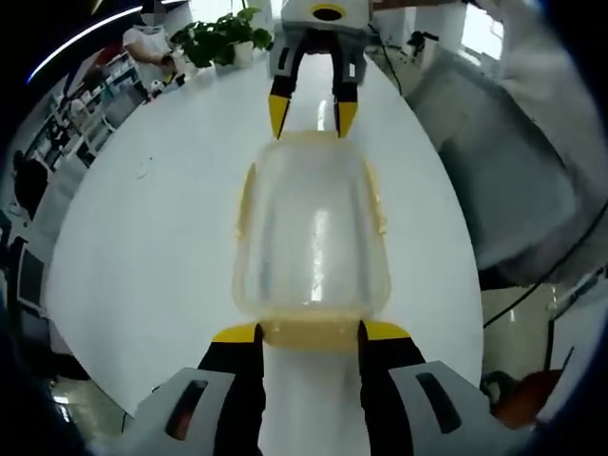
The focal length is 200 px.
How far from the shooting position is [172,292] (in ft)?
0.673

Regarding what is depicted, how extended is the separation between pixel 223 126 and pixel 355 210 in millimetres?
325

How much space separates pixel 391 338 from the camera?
80 mm

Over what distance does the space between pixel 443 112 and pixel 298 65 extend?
1.080ft

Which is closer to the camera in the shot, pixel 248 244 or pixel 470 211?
pixel 248 244

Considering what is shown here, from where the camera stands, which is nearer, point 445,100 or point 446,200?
point 446,200

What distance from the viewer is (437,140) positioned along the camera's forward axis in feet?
1.050

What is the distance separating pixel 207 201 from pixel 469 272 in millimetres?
371

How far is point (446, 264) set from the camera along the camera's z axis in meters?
0.202

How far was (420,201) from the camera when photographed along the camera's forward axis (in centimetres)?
24.3

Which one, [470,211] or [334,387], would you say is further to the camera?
[470,211]

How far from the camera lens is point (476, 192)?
0.231 meters

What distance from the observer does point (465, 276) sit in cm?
19.1

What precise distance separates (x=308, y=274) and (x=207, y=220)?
0.520 feet

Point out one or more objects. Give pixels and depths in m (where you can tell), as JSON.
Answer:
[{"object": "white counter", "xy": [142, 237], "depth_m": 0.244}, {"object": "clear plastic food container", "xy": [312, 233]}, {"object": "potted plant", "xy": [218, 36]}]

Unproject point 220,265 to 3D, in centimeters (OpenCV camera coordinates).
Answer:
(-10.4, 4.3, 21.9)

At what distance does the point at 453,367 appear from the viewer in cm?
14.4

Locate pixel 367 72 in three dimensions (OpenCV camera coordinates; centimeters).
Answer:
(18.4, -49.3, 47.7)
